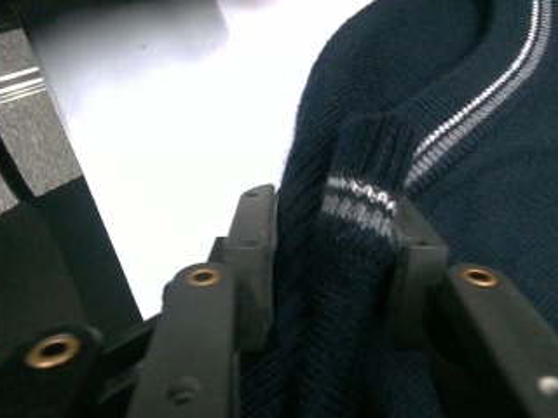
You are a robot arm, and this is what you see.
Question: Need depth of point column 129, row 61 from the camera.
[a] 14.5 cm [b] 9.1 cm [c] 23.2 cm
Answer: [a]

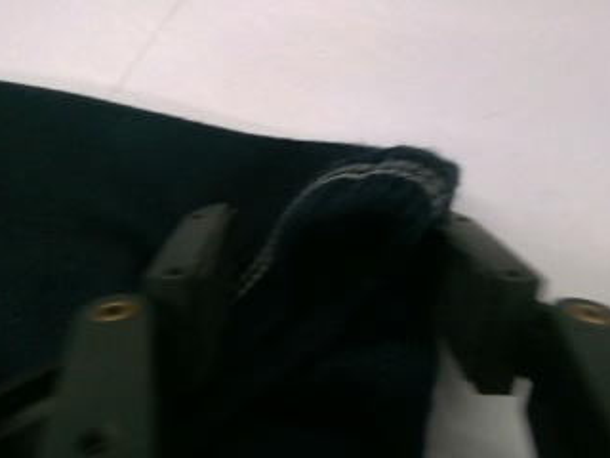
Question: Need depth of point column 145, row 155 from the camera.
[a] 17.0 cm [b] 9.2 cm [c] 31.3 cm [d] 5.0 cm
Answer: [a]

